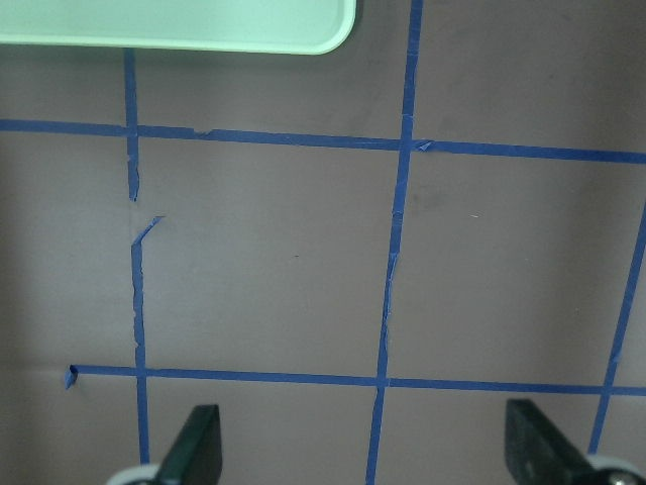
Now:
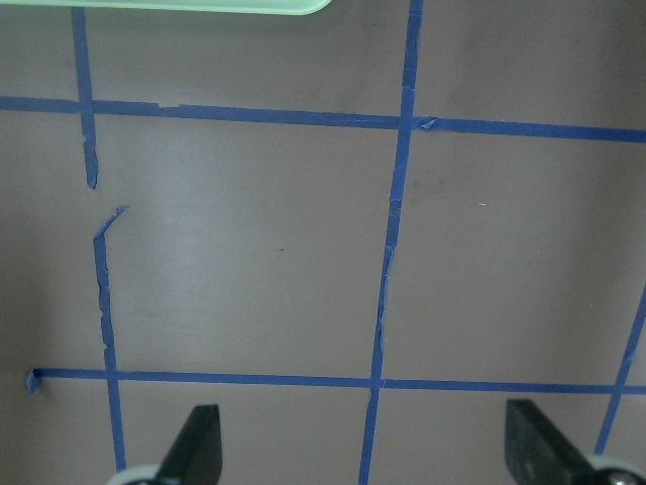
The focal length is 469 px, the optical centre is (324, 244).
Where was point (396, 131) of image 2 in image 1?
[397, 152]
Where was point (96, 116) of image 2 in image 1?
[140, 139]
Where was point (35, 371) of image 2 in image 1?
[72, 367]
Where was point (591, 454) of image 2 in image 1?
[587, 453]
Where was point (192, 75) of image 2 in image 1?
[223, 104]
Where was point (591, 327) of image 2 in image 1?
[578, 330]
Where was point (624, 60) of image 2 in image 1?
[593, 91]
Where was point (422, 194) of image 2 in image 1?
[421, 207]
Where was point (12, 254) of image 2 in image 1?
[59, 259]
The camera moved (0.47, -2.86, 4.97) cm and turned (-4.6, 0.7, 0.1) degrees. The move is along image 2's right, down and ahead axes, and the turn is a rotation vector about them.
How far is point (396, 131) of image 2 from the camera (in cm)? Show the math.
Match in image 1: (397, 152)
Lens distortion: small
Corrected for the turn = (397, 152) rotated by (4.6, -0.7, -0.1) degrees = (392, 112)
Parallax in y = 112 − 131 = -19 px
Pixels from centre = 112 − 244 = -132 px
Depth = (focal length × move down − pixels from centre × move ahead) ÷ parallax = (469 × (-2.86) − (-132) × 4.97) ÷ (-19) = (-1341.34 − (-656.04)) ÷ (-19) = -685.3 ÷ (-19) = 36.1 cm
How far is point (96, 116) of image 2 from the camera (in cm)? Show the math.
Match in image 1: (140, 139)
Lens distortion: small
Corrected for the turn = (140, 139) rotated by (4.6, -0.7, -0.1) degrees = (129, 98)
Parallax in x = 129 − 96 = 33 px
Pixels from centre = 129 − 324 = -195 px
Depth = (focal length × move right − pixels from centre × move ahead) ÷ parallax = (469 × 0.47 − (-195) × 4.97) ÷ 33 = (220.43 − (-969.15)) ÷ 33 = 1189.58 ÷ 33 = 36.0 cm
